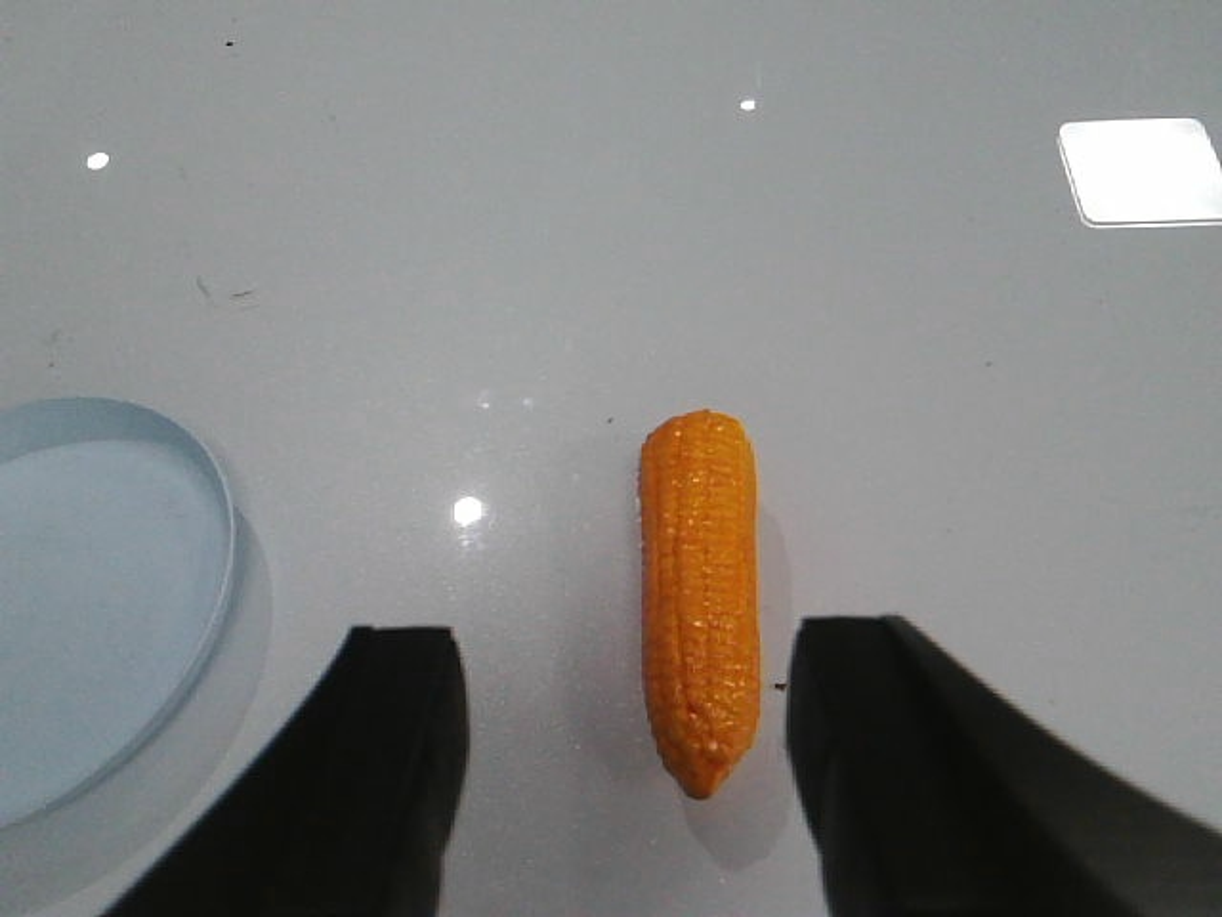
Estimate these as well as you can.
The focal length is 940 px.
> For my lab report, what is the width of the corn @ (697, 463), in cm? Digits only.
3.7
